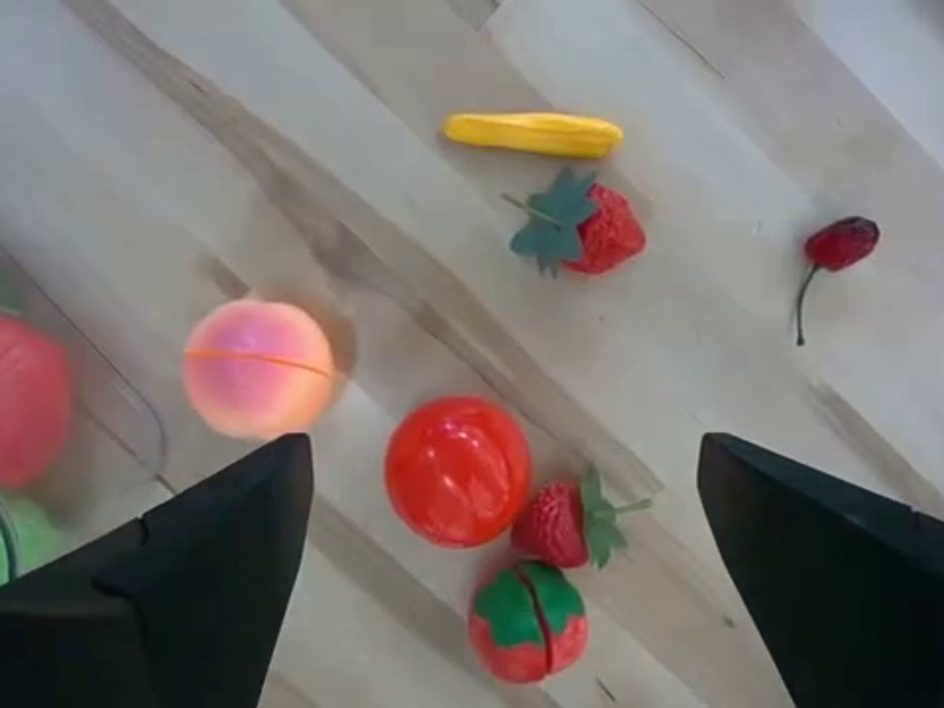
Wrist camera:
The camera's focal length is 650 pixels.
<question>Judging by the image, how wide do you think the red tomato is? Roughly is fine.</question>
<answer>It measures about 5 centimeters.</answer>
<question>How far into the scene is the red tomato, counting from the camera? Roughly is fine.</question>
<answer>Its depth is about 23 centimeters.</answer>
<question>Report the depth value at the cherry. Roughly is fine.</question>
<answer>24 centimeters or so.</answer>
